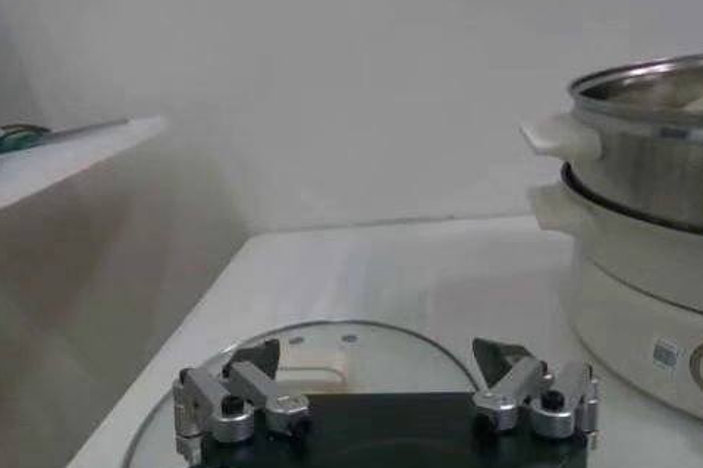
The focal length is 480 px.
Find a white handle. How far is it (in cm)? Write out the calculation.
Pixel: (564, 140)
Opposite edges: (524, 137), (598, 137)
Size in pixels = 598 - 524 = 74 px
True size ~ 5.2 cm
Depth = focal length * true size / size in pixels = 480 * 5.2 / 74 = 33.7 cm
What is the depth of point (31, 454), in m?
1.095
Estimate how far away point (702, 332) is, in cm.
30.8
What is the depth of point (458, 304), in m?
0.522
